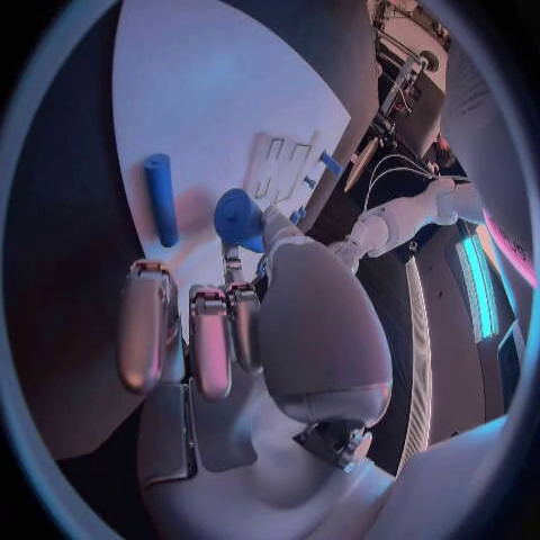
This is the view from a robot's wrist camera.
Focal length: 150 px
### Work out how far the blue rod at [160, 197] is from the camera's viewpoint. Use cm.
6.6

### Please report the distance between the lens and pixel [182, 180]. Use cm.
8.8

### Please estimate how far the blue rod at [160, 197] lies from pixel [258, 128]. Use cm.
9.3

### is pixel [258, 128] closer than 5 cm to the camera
No

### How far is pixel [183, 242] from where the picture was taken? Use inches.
4.9

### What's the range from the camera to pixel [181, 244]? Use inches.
4.9

